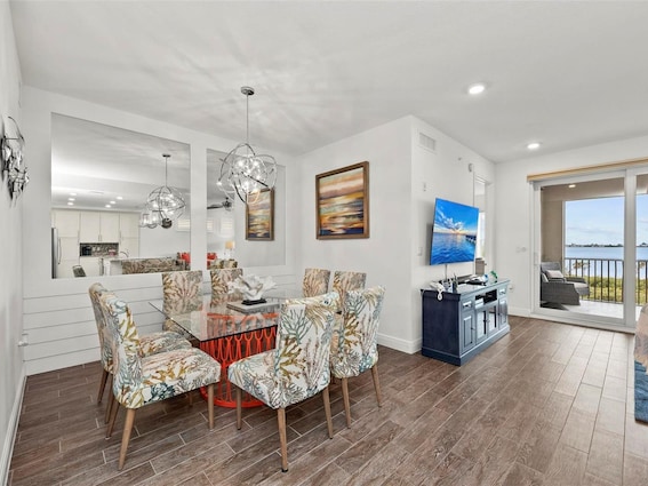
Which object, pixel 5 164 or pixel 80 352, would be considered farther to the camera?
pixel 80 352

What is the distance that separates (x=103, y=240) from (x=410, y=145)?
12.0 feet

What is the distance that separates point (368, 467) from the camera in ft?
5.97

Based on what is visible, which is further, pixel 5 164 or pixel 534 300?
pixel 534 300

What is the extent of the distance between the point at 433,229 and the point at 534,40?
2032 millimetres

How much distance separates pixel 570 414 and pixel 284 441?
7.24ft

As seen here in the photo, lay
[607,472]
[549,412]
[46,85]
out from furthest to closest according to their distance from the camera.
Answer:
[46,85], [549,412], [607,472]

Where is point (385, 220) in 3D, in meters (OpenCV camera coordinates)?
(0.79, -0.30, 4.01)

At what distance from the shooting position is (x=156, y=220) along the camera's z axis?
3813 mm

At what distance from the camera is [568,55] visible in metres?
2.53

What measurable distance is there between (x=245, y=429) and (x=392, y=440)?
1009mm

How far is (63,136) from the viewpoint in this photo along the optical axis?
3.28 m

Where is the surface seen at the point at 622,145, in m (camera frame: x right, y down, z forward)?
(4.35, -1.42, 4.55)

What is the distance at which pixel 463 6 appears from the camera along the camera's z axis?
202 cm

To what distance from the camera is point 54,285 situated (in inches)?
125

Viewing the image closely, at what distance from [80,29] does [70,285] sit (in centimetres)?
241

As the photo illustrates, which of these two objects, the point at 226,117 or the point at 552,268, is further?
the point at 552,268

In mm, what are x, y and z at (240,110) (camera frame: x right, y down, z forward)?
(-943, -1500, 3517)

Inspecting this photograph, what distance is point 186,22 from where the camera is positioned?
84.7 inches

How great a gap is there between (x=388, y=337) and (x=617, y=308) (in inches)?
152

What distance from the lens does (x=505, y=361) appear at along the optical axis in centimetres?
342

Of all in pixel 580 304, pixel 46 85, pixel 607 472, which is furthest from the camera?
pixel 580 304

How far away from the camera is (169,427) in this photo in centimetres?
219
